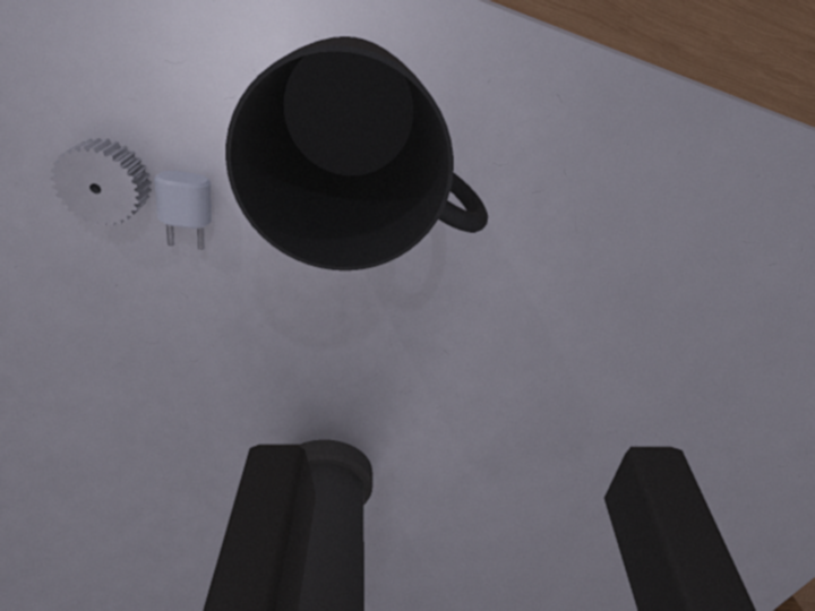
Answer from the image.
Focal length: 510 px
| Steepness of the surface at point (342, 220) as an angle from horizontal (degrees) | 87° |
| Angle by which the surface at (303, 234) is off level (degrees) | 88° |
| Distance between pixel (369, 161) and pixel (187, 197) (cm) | 11.3 cm |
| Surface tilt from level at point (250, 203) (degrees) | 89° |
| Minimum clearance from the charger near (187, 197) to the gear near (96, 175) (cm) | 0.7 cm |
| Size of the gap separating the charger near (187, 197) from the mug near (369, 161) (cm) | 5.6 cm |
